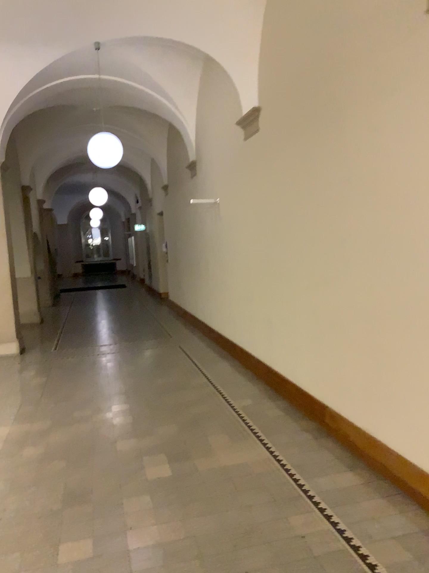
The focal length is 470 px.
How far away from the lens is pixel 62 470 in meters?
3.80

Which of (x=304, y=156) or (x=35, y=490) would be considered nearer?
(x=35, y=490)

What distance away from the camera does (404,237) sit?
312 centimetres

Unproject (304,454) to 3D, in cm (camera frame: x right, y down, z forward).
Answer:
(73, 141, 385)

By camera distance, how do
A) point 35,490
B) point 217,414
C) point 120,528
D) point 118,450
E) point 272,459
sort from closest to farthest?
point 120,528
point 35,490
point 272,459
point 118,450
point 217,414

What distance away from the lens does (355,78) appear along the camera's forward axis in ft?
11.5

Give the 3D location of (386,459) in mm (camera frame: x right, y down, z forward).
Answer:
(1235, 1273, 3381)

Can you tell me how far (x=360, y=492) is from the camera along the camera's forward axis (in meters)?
3.23

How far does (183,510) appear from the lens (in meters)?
3.14

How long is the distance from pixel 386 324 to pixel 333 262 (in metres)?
0.85

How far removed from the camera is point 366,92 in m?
3.38

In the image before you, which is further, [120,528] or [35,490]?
[35,490]

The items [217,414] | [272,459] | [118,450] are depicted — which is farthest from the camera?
[217,414]

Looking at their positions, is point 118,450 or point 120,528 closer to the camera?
point 120,528

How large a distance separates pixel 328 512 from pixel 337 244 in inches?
80.1

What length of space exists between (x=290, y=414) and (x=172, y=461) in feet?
4.94

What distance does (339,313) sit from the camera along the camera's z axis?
13.1 feet

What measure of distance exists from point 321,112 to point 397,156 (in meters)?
1.15

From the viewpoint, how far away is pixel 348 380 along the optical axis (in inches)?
155

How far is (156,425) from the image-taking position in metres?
4.60

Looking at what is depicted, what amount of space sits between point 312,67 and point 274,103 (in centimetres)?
76

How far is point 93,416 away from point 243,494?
84.7 inches

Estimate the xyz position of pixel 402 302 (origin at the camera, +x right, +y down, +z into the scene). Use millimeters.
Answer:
(1269, 148, 3188)
